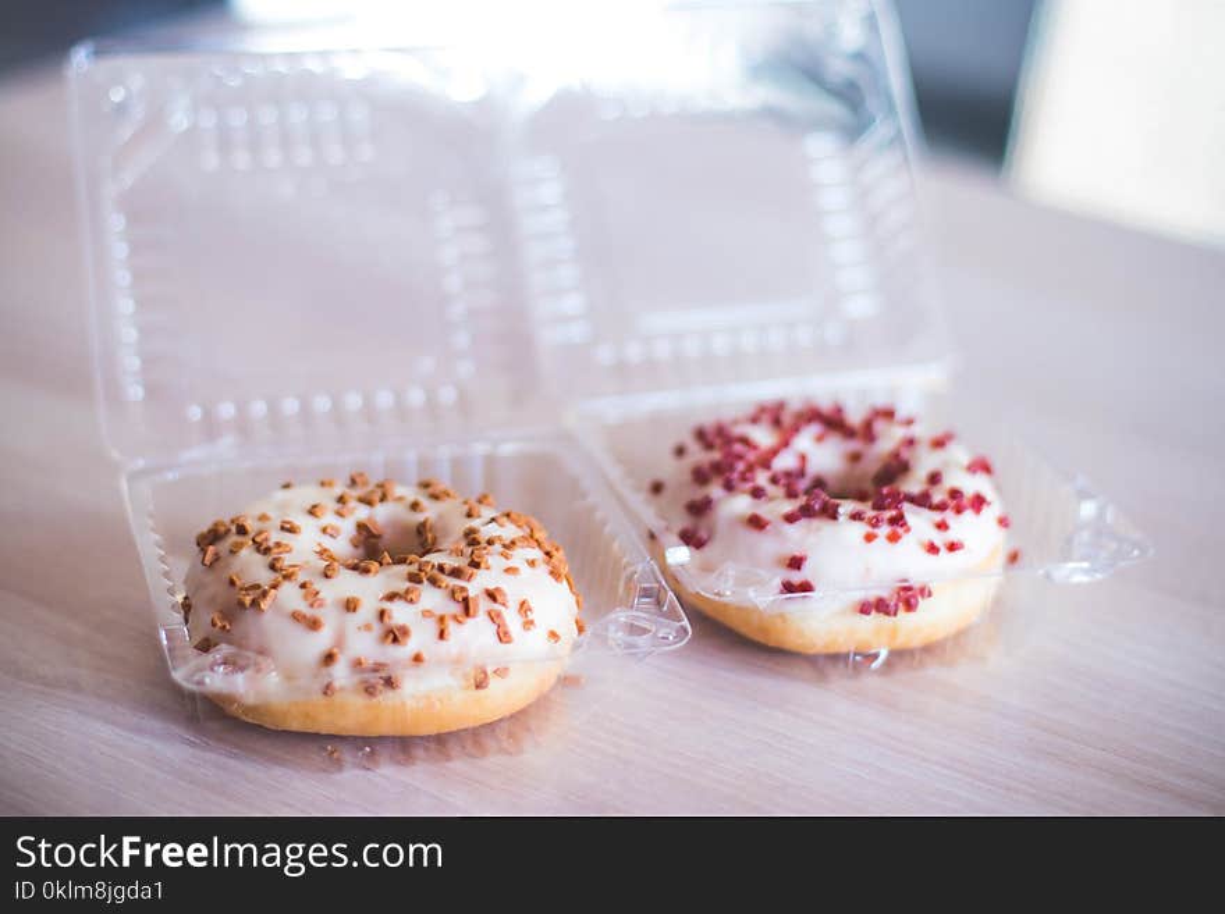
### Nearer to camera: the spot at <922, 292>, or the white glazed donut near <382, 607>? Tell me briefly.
The white glazed donut near <382, 607> is nearer the lens.

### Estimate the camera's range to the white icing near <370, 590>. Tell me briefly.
It's about 51 cm away.

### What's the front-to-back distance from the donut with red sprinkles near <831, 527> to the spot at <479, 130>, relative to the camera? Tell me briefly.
It's 13 cm farther away.

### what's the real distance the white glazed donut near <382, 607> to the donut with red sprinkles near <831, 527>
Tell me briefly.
Estimated: 11 cm.

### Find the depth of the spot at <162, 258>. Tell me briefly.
64 cm.

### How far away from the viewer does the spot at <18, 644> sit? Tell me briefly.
I'd estimate 54 cm.

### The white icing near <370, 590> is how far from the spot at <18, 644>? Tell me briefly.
~9 cm

